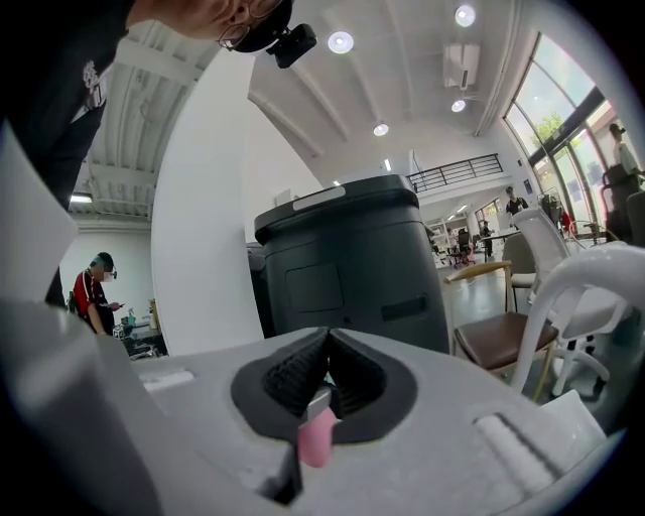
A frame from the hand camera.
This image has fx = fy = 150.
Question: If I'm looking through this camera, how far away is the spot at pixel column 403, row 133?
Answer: ~4072 mm

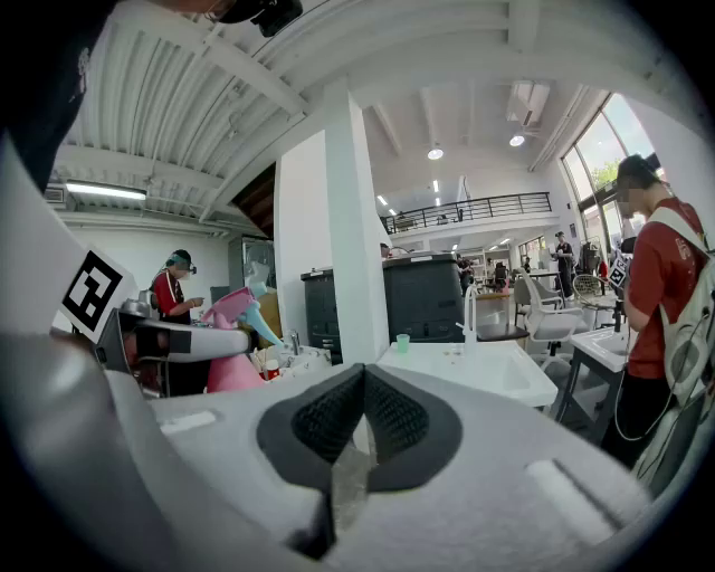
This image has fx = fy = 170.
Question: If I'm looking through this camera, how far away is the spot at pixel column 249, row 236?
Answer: ~2040 mm

